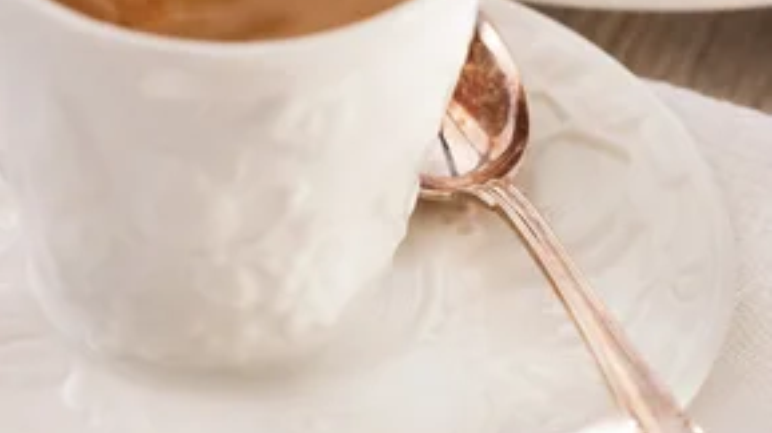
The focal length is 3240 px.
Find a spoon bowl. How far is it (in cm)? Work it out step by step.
Pixel: (482, 121)
Endpoints: (463, 191), (495, 28)
Apparent size = √((495 − 463)² + (191 − 28)²) = 166 px
Actual size ≈ 2.5 cm
Depth = focal length × actual size / apparent size = 3240 × 2.5 / 166 = 48.8 cm
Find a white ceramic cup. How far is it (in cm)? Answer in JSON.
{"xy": [180, 121], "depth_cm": 43.4}
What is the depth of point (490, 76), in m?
0.49
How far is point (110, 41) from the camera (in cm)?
42.9
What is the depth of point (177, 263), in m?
0.45
